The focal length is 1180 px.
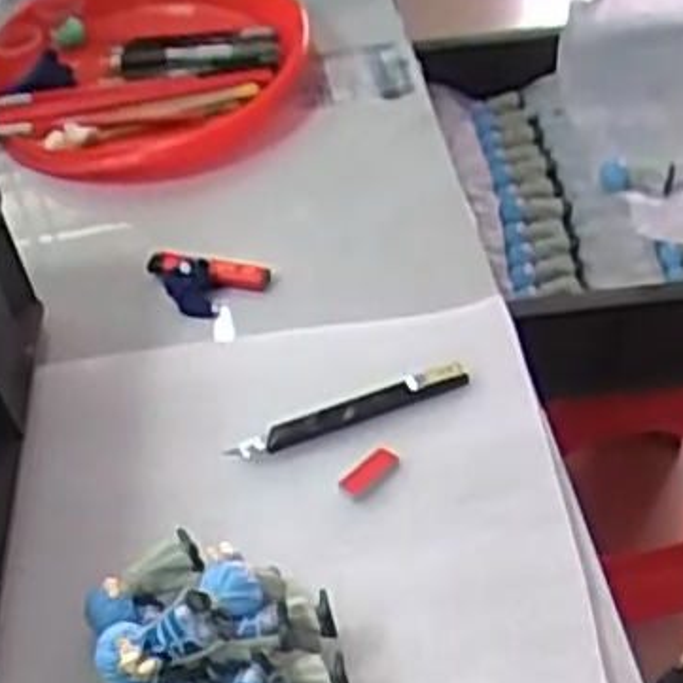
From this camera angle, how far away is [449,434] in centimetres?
65.0

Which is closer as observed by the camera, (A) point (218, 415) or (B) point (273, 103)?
(A) point (218, 415)

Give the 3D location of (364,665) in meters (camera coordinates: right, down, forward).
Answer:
(0.011, 0.153, 0.550)

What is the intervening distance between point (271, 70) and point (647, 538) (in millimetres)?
667

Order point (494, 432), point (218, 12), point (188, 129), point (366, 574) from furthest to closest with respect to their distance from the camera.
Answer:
point (218, 12) > point (188, 129) > point (494, 432) > point (366, 574)

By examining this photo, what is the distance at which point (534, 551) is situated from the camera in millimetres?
581

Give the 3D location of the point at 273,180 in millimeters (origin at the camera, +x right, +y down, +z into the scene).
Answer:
(-45, -106, 800)

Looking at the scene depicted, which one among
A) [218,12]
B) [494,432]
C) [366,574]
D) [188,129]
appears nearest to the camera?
[366,574]

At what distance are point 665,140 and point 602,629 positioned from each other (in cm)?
62.9

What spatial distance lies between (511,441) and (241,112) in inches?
13.40

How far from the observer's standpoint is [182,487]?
2.124 feet

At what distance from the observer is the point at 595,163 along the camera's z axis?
1067 millimetres

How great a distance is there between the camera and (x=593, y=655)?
1.781ft

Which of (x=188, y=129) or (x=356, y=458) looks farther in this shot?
(x=188, y=129)

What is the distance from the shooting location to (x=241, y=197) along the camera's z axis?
78.5cm

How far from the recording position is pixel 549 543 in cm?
58.2

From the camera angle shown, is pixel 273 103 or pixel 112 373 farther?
pixel 273 103

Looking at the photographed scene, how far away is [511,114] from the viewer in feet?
3.783

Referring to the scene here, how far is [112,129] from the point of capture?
876 millimetres

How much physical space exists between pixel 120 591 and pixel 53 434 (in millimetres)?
132

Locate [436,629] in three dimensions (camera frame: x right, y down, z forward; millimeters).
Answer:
(46, 140, 564)

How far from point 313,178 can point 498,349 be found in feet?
0.675

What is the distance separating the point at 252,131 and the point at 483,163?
0.323 metres
